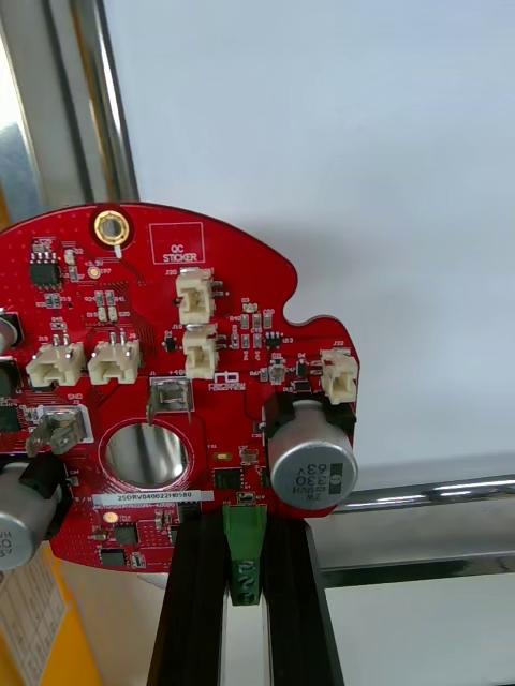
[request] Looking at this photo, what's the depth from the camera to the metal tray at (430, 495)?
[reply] Roughly 17.5 cm from the viewpoint.
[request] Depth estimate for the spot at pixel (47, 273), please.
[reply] Looks like 8.2 cm.
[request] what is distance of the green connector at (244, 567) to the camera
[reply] Roughly 9.2 cm from the viewpoint.
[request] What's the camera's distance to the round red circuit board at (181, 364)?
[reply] About 9.0 cm.
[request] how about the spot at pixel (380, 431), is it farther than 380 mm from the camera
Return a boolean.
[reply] False
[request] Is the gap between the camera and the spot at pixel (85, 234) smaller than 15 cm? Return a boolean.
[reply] True
